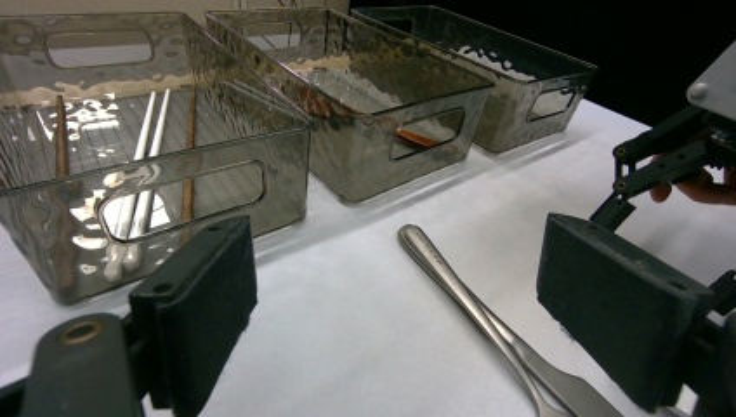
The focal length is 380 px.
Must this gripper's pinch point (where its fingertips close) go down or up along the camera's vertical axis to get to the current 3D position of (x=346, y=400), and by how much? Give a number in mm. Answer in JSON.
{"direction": "down", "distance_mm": 84}

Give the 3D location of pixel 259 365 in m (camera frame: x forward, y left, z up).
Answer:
(0.186, 0.054, -0.078)

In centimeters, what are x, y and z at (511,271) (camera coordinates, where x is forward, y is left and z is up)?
(26.0, -9.9, -4.4)

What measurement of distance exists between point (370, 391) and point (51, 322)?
16.4cm

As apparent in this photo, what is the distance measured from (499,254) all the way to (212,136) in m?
0.262

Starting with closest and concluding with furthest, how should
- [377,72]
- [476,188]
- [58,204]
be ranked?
1. [58,204]
2. [476,188]
3. [377,72]

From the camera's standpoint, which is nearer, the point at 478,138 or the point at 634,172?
the point at 634,172

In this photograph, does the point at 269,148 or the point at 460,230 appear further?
the point at 460,230

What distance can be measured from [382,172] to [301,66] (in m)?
0.271

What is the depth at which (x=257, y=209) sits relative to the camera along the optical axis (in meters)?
0.236

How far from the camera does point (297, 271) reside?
0.235m

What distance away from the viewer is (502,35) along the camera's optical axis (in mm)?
487

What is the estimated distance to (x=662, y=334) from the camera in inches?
2.50

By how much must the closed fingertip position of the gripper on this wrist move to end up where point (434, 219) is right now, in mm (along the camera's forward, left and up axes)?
(179, -42, -1)

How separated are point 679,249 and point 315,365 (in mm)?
307

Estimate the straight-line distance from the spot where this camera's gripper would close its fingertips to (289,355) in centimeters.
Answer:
11.5

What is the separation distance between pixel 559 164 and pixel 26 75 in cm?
50.7

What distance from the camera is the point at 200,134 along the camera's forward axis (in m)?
0.339

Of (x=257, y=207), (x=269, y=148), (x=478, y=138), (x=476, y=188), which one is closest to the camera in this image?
(x=269, y=148)

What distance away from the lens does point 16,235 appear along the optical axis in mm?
165

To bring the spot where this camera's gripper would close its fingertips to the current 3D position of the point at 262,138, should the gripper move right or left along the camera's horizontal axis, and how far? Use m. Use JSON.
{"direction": "left", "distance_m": 0.067}

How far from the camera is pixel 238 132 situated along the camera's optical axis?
33.4 centimetres

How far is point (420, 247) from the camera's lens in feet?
0.836

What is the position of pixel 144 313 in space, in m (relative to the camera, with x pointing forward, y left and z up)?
(0.062, 0.037, -0.017)

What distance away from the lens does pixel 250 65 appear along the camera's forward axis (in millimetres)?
336

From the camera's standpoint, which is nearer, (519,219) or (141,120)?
(519,219)
